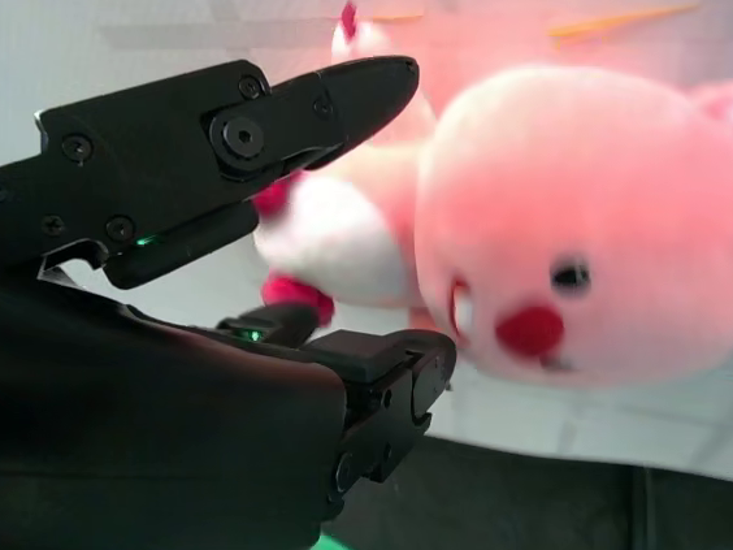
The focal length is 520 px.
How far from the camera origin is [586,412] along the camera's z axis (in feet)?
1.20

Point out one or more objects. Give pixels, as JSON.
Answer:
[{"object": "doll", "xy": [573, 228]}]

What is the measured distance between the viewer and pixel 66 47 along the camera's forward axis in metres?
0.23

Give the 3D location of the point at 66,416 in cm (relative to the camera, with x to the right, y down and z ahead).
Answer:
(-3.3, 1.5, 5.5)

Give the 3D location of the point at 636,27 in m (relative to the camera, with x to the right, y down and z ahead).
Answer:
(0.087, -0.080, 0.165)

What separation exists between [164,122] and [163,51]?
6.86 inches

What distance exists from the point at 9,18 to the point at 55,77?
0.097ft

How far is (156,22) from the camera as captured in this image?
8.25 inches

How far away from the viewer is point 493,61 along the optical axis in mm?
186

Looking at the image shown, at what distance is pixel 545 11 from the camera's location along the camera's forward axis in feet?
0.55

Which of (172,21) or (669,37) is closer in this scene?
(669,37)

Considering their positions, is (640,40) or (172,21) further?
(172,21)

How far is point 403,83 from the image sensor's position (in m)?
0.11

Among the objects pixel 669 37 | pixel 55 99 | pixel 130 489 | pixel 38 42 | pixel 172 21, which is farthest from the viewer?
pixel 55 99

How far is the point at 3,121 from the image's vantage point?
28.5cm

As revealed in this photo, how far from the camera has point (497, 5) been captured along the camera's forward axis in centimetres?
17.1

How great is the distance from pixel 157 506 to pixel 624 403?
13.66 inches

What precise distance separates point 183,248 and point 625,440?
39.3 cm
